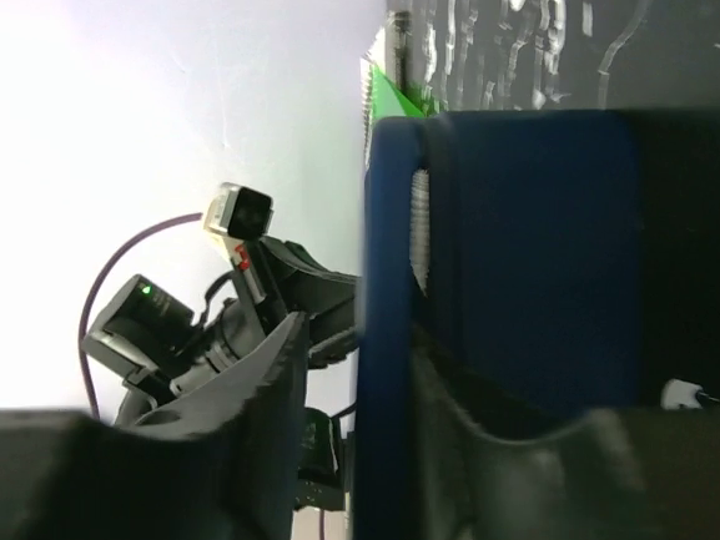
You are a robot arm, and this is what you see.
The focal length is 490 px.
Operator: What depth would a depth sensor at the camera report for the point at [346, 352]? [cm] Answer in JSON.
Robot: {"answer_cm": 35.0}
Operator: Which is the closer of the two, the point at [439, 170] or the point at [272, 6]? Answer in JSON.
Robot: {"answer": "point at [439, 170]"}
Operator: distance the point at [505, 306] and the point at [439, 170]
[cm] Answer in JSON.
Robot: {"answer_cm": 4.1}
Operator: How far does the camera sit from the point at [558, 81]? [cm] Answer in JSON.
Robot: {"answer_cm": 17.8}
Operator: What's the 3D distance the point at [272, 6] to the point at [635, 198]? [cm] Answer in JSON.
Robot: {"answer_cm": 59.2}
Operator: depth of the point at [635, 198]
[cm] Answer in JSON.
Robot: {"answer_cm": 13.4}
Operator: Checking: how far is the point at [514, 173] from my camera right now? [cm] Answer in JSON.
Robot: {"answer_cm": 13.1}
